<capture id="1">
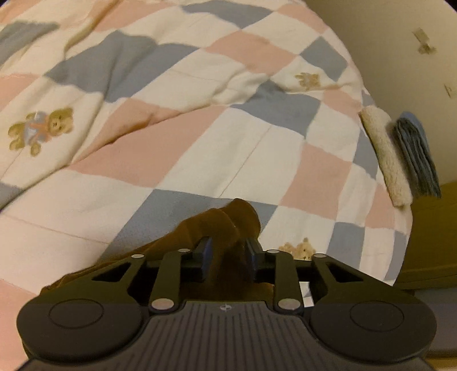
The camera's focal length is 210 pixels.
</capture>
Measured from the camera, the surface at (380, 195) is 43.7 centimetres away.
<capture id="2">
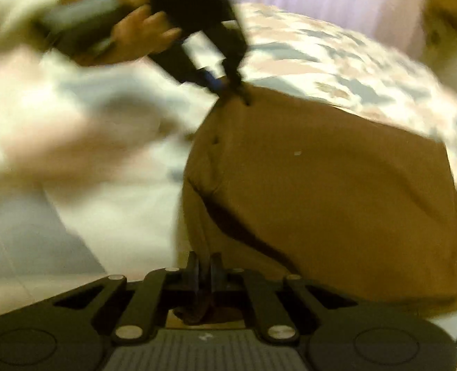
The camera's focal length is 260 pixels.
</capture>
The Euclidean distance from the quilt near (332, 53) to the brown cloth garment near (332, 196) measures 70.2 centimetres.
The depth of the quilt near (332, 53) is 72.6 centimetres.
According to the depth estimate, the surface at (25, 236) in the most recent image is 19.3 centimetres from the camera.
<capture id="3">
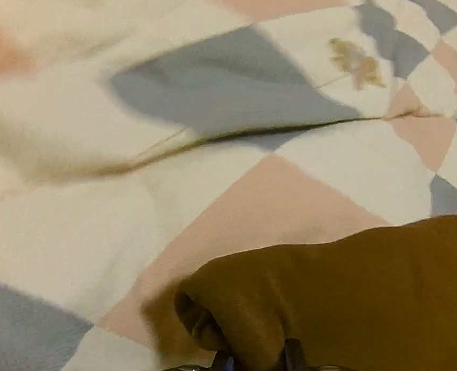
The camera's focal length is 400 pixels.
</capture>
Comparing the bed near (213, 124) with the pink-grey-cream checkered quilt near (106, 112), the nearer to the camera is the pink-grey-cream checkered quilt.
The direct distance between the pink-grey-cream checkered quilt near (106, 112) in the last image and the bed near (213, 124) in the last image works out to 5.6 centimetres.
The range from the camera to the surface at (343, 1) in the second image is 145.0 centimetres.
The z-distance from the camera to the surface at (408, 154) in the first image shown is 41.0 centimetres.
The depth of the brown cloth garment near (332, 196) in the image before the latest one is 23.9 centimetres.
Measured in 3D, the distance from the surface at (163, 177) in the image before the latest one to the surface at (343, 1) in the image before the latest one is 204.9 centimetres.
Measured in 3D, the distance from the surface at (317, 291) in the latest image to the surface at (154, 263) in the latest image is 7.2 centimetres.
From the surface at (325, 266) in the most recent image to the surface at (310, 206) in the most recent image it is 4.8 centimetres.
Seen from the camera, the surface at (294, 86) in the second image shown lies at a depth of 48.2 centimetres.
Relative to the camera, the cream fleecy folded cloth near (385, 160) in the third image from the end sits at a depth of 46.0 centimetres.
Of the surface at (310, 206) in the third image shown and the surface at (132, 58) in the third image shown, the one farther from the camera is the surface at (310, 206) in the third image shown.
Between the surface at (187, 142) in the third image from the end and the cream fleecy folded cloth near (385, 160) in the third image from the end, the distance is 53.1 centimetres.
